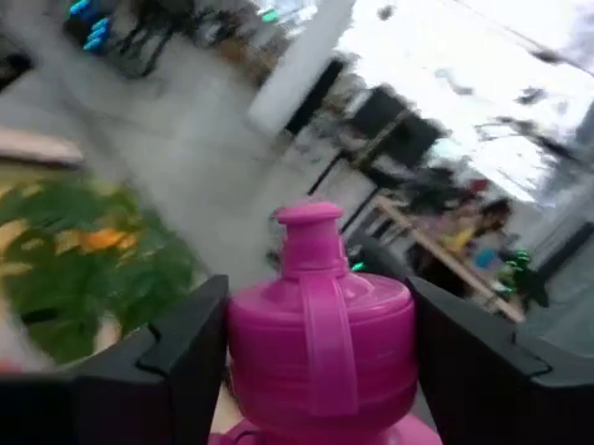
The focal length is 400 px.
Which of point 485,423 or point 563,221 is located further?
point 563,221

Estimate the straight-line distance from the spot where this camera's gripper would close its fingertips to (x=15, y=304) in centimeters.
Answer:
29.1

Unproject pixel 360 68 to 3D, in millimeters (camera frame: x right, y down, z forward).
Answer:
(762, -1859, 4900)

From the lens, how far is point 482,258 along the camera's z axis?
119.61 inches

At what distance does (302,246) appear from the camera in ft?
0.308

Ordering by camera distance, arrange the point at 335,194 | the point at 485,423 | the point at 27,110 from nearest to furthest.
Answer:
the point at 485,423, the point at 27,110, the point at 335,194

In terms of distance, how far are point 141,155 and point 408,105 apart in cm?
220.6

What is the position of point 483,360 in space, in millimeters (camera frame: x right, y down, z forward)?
(32, 24, 70)

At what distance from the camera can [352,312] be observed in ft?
0.274

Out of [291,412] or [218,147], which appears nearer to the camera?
[291,412]

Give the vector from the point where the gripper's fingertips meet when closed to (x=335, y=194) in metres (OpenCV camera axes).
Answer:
(0.361, -0.286, 3.778)

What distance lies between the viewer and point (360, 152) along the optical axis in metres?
3.405

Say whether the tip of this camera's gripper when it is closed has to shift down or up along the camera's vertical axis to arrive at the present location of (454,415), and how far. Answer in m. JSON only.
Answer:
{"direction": "down", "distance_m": 0.019}

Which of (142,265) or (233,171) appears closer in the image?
(142,265)

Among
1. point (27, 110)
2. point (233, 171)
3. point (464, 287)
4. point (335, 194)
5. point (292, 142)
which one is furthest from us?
point (292, 142)

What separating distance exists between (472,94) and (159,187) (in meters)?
3.543

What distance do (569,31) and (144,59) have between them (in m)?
4.622

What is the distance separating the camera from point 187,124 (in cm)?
455.3

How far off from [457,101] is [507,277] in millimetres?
2458

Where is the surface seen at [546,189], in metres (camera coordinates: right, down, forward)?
(2.686, -0.355, 4.454)

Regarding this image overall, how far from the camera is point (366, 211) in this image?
350.4 cm

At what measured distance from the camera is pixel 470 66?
4491 mm

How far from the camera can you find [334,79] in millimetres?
5002

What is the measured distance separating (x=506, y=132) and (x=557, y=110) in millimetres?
506

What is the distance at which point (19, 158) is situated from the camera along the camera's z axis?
69.0cm

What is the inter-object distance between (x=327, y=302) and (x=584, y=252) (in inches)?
217.67

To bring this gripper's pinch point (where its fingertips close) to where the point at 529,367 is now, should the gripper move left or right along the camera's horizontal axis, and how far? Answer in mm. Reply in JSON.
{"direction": "right", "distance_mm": 29}
